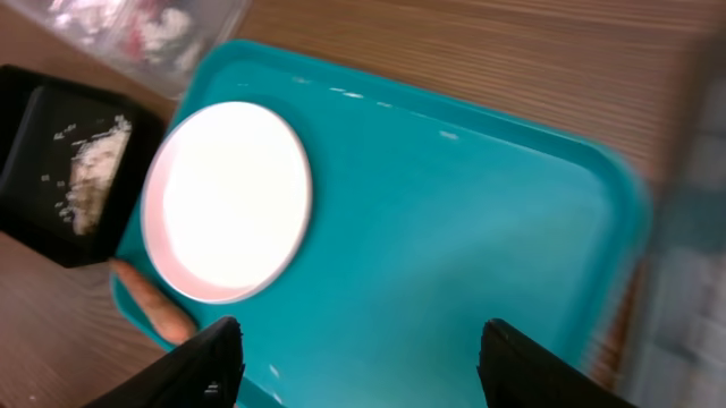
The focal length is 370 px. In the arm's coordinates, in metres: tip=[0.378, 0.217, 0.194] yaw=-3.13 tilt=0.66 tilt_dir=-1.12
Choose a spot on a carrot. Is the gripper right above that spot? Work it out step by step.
Carrot: pixel (172, 323)
Spot straight below the gripper: (442, 286)
Gap right in the picture ≈ -0.236 m
Gap up in the picture ≈ -0.038 m
Picture right, in the arm's axes = (cos(yaw), sin(yaw)) = (cos(-3.13), sin(-3.13)) = (-1.000, -0.012)
Picture up, in the arm's axes = (-sin(yaw), cos(yaw)) = (0.012, -1.000)
Move = gap right · picture right + gap up · picture up = -0.236 · (-1.000, -0.012) + (-0.038) · (0.012, -1.000) = (0.236, 0.041) m
Target = tip + move = (0.378, 0.217) + (0.236, 0.041) = (0.614, 0.258) m
Distance to move = √(0.236² + 0.041²) = 0.240 m
Lined up (within 0.02 m)? 0.240 ≥ 0.02, so no
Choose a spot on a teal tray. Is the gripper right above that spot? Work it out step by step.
Teal tray: pixel (480, 221)
Spot straight below the gripper: (442, 286)
Gap right in the picture ≈ 0.030 m
Gap up in the picture ≈ 0.049 m
Picture right, in the arm's axes = (cos(yaw), sin(yaw)) = (cos(-3.13), sin(-3.13)) = (-1.000, -0.012)
Picture up, in the arm's axes = (-sin(yaw), cos(yaw)) = (0.012, -1.000)
Move = gap right · picture right + gap up · picture up = 0.030 · (-1.000, -0.012) + 0.049 · (0.012, -1.000) = (-0.029, -0.049) m
Target = tip + move = (0.378, 0.217) + (-0.029, -0.049) = (0.349, 0.168) m
Distance to move = √((-0.029)² + (-0.049)²) = 0.057 m
Lined up (within 0.02 m)? 0.057 ≥ 0.02, so no
